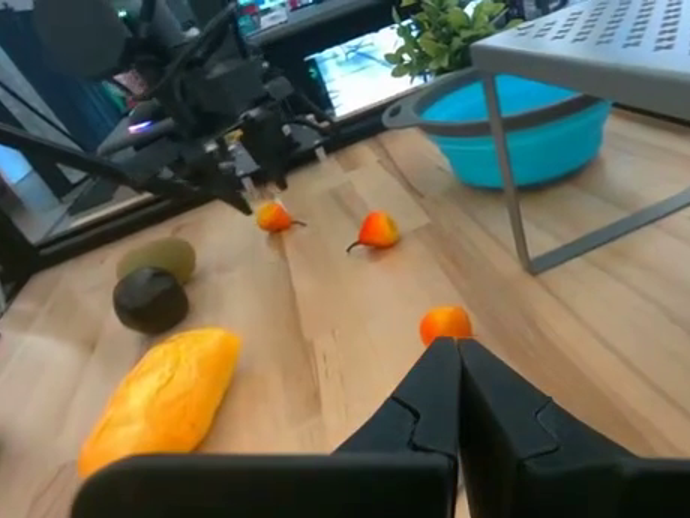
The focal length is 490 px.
### What's the along-axis gap between the gripper tips and the elongated yellow-orange fruit near [168, 395]? Answer in m. Return JSON.
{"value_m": 0.132}

### What's the along-axis gap between the gripper tips and the small orange fruit near [444, 323]? Answer in m. Return JSON.
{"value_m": 0.157}

### do i go right to grab the elongated yellow-orange fruit near [168, 395]? Return JSON.
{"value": false}

